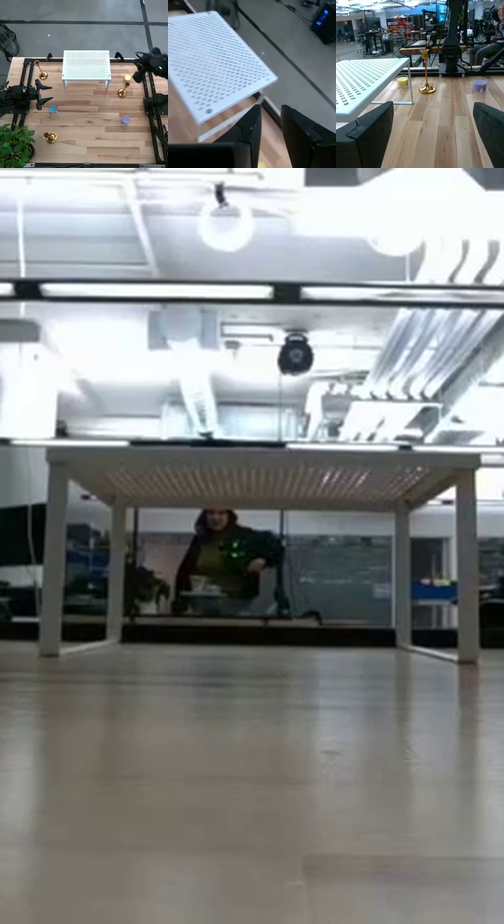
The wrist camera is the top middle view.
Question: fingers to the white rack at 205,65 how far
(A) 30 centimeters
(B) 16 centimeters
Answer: A

